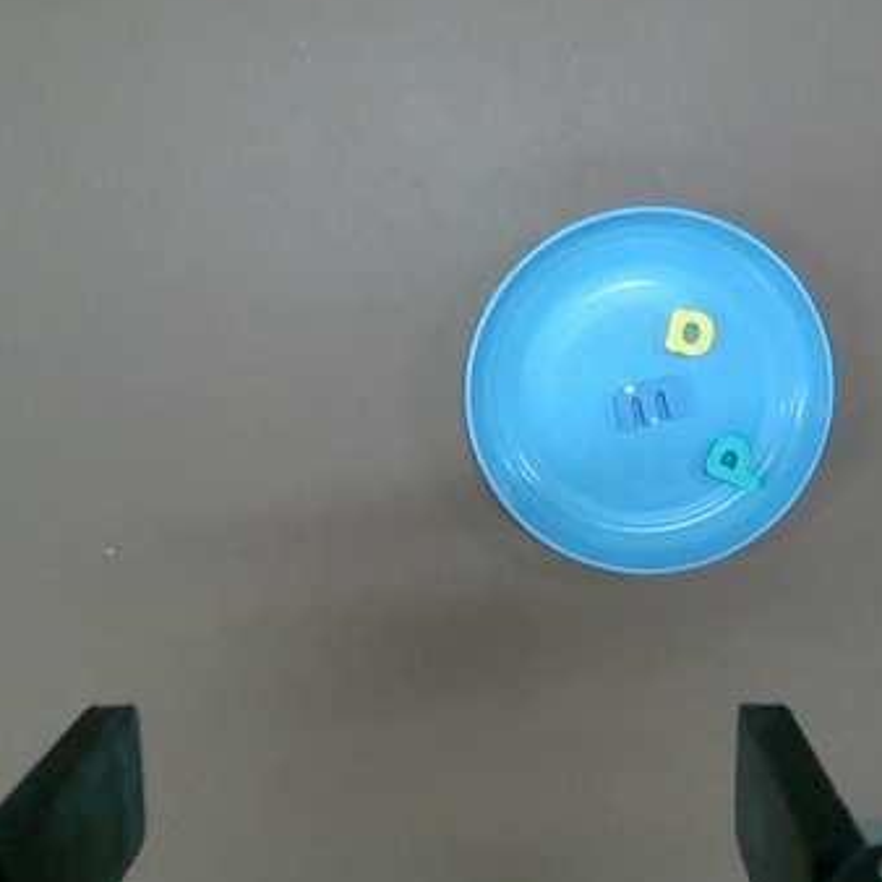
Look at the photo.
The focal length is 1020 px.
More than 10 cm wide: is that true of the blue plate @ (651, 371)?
yes
